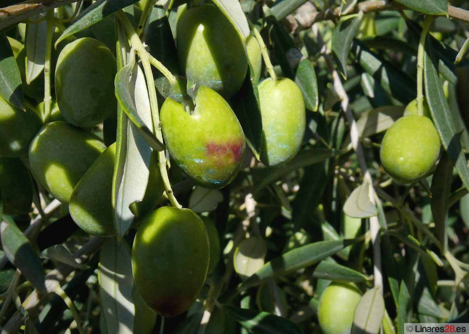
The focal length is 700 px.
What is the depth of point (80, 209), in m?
0.18
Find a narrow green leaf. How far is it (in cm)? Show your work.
Position in the image: (297, 260)
Endpoints: (241, 286), (356, 239)
Span in the image = √((356 - 241)² + (286 - 239)²) = 124 px
Physical span ≈ 4.3 cm
Distance from the camera = focal length × physical span / span in the image = 700 × 4.3 / 124 = 24.3 cm
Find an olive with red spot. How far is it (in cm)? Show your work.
Position in the image: (204, 138)
Endpoints: (169, 98), (227, 184)
Span in the image = √((227 - 169)² + (184 - 98)²) = 104 px
Physical span ≈ 2.4 cm
Distance from the camera = focal length × physical span / span in the image = 700 × 2.4 / 104 = 16.2 cm
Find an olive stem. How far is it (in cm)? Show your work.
Position in the image: (152, 100)
Endpoints: (121, 10), (176, 207)
Span in the image = √((176 - 121)² + (207 - 10)²) = 205 px
Physical span ≈ 4.9 cm
Distance from the camera = focal length × physical span / span in the image = 700 × 4.9 / 205 = 16.7 cm
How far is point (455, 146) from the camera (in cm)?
22.4
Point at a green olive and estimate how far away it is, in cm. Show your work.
Position in the image: (170, 259)
Endpoints: (166, 316), (174, 207)
Span in the image = √((174 - 166)² + (316 - 207)²) = 109 px
Physical span ≈ 2.6 cm
Distance from the camera = focal length × physical span / span in the image = 700 × 2.6 / 109 = 16.7 cm
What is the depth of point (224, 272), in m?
0.26
